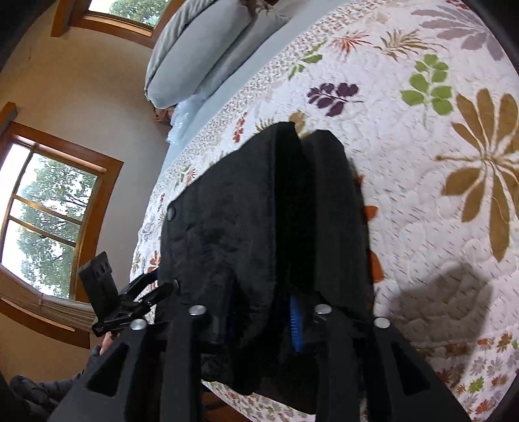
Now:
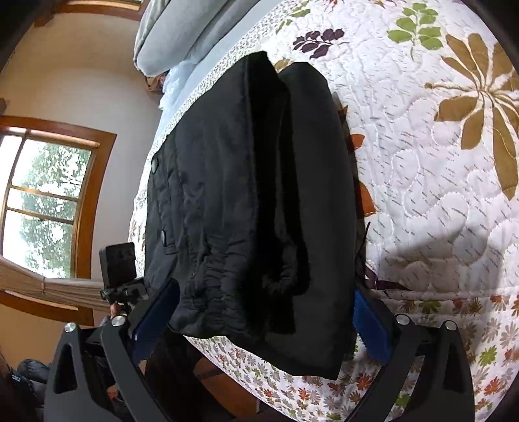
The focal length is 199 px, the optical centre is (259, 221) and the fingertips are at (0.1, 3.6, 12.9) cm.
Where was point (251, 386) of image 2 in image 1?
[262, 421]
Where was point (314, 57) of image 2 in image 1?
[329, 116]
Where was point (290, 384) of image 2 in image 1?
[303, 419]
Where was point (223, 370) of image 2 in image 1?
[233, 406]
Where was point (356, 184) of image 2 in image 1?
[368, 253]
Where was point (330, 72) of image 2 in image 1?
[346, 135]
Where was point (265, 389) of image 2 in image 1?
out of view
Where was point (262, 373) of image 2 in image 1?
[275, 410]
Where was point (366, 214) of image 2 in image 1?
[376, 280]
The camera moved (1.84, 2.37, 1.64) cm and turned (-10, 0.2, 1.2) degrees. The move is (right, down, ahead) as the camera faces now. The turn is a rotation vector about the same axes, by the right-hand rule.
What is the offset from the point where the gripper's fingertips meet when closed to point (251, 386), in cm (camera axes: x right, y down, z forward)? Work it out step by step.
In image 1: (262, 421)
Lens distortion: too large to triangulate
Depth by eye ≈ 17.4 cm
Right of the camera ≈ -1.0 cm
Down from the camera ≈ 19.5 cm
From the fingertips = (right, down, depth) - fingertips = (-1.0, 19.5, 17.4) - (0.1, 3.6, 12.9) = (-1.1, 15.9, 4.5) cm
Between the fingers? no
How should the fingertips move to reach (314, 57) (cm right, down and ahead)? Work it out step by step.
In image 1: (329, 116)
Lens distortion: too large to triangulate
Depth by eye ≈ 16.2 cm
Right of the camera ≈ 6.1 cm
Down from the camera ≈ -18.4 cm
From the fingertips = (right, down, depth) - fingertips = (6.1, -18.4, 16.2) - (0.1, 3.6, 12.9) = (6.0, -22.0, 3.3) cm
Between the fingers? no
